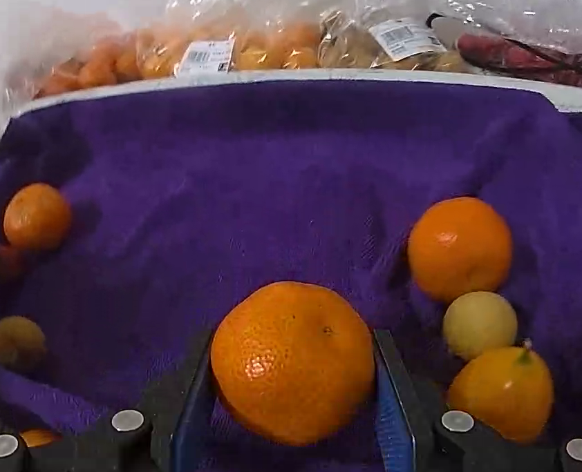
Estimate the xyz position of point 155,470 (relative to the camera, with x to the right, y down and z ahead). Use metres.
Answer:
(-0.025, 0.043, 0.067)

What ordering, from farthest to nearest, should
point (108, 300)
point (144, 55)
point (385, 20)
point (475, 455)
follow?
point (144, 55), point (385, 20), point (108, 300), point (475, 455)

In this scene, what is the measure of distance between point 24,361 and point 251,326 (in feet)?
0.371

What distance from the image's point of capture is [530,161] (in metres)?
0.186

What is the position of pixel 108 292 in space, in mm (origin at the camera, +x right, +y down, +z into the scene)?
(-85, 27, 185)

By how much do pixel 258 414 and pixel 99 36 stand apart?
412 millimetres

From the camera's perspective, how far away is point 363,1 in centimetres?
30.1

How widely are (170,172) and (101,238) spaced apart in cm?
5.9

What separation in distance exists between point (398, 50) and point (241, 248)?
180mm

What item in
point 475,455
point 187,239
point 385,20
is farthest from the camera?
point 385,20

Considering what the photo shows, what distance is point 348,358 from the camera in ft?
0.324

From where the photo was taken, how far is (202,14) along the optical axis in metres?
0.342

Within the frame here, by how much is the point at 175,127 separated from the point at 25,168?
10.7 cm

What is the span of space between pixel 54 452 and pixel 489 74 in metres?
0.334

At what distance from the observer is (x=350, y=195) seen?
8.16 inches

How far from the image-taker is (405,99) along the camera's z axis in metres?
0.225

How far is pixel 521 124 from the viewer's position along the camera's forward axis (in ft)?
0.640

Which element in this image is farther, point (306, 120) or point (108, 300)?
point (306, 120)

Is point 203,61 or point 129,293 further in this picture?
point 203,61

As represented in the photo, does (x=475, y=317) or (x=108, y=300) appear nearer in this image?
(x=475, y=317)

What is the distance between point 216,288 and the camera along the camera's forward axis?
0.180m

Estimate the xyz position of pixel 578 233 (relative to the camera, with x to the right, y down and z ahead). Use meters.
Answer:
(0.112, -0.001, 0.140)

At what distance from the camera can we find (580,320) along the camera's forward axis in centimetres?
12.1
